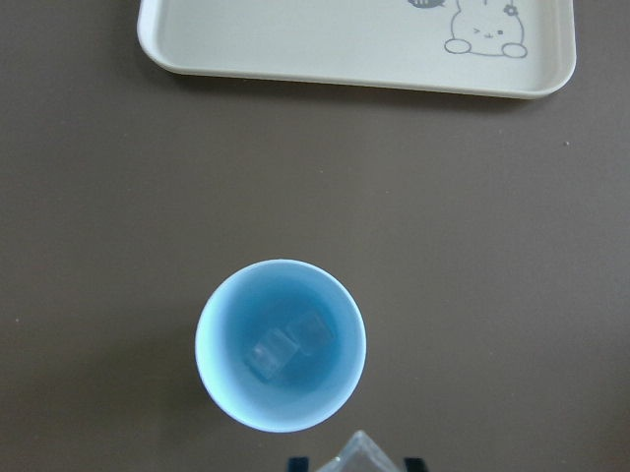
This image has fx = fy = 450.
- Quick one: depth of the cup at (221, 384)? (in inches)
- Around 8.3 in.
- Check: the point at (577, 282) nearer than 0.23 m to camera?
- No.
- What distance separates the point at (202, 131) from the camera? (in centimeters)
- Around 31.6 cm.
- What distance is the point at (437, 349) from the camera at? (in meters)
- Around 0.288 m.
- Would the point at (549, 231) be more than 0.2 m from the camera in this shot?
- Yes.
